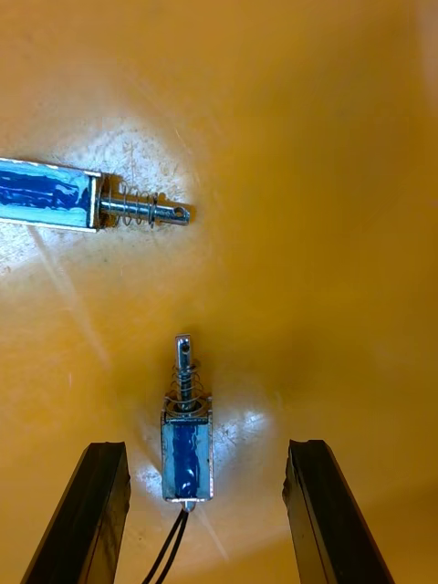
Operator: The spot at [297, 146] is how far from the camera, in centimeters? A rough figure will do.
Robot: approximately 10cm
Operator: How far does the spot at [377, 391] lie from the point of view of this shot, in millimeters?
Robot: approximately 120mm
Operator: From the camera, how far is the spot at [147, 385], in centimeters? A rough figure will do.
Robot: approximately 12cm
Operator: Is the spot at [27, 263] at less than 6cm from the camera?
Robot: no
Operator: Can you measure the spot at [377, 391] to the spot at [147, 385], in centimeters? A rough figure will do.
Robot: approximately 8cm
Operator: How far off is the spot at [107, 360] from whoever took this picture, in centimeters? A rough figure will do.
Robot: approximately 11cm
